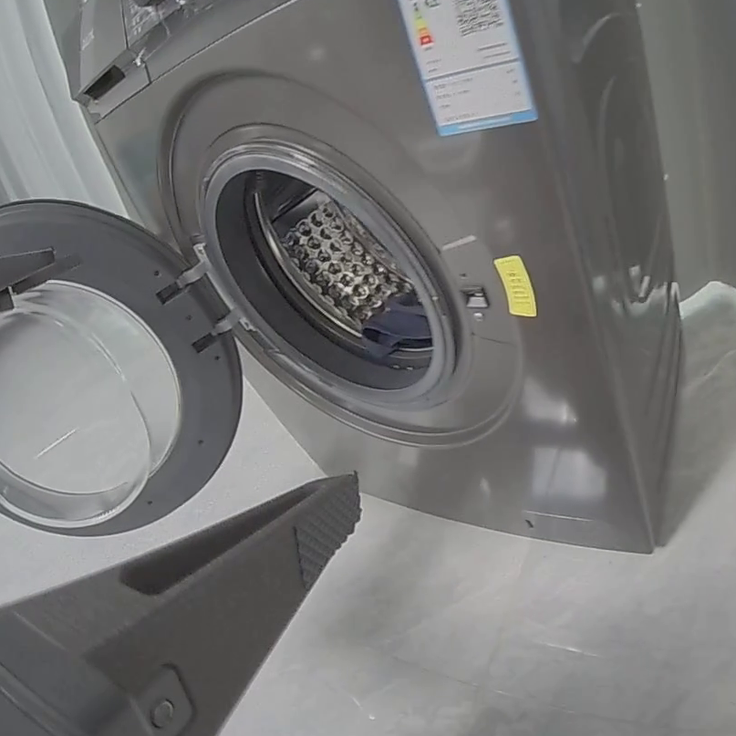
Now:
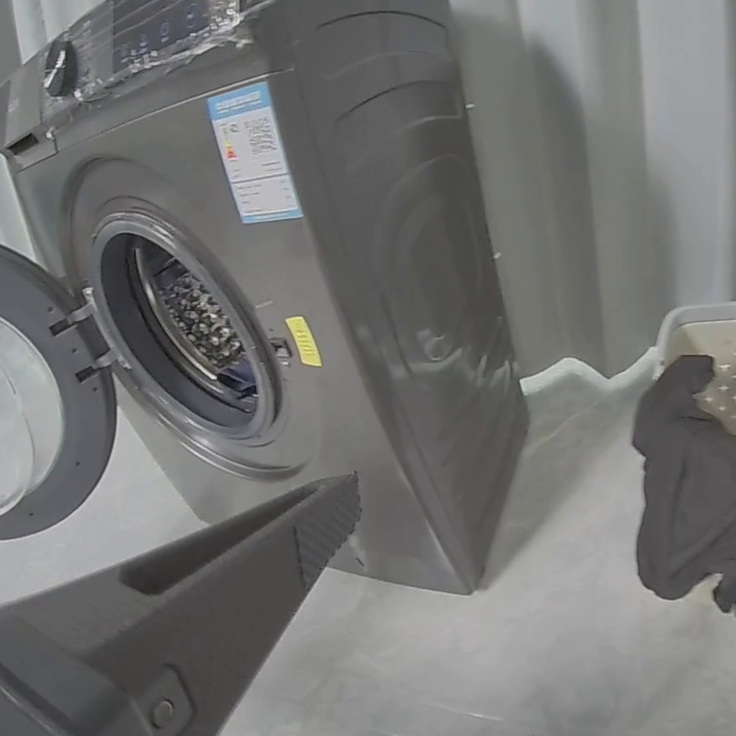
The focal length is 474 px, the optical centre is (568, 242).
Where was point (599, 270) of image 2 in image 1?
out of view
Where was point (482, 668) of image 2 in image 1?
[670, 633]
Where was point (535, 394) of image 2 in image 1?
[685, 327]
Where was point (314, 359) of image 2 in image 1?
[528, 303]
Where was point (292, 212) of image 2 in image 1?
[522, 113]
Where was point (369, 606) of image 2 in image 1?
[534, 570]
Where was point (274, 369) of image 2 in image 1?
[458, 318]
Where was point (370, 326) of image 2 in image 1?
[600, 260]
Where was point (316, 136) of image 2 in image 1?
[546, 11]
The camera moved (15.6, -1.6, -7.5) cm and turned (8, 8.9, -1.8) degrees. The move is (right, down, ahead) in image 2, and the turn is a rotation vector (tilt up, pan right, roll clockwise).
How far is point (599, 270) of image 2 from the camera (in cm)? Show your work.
Match in image 1: out of view, so can't triangulate
Estimated depth ≈ 90.2 cm
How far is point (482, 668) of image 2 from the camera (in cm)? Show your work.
Match in image 1: (670, 633)
Lens distortion: too large to triangulate
Estimated depth ≈ 49.9 cm
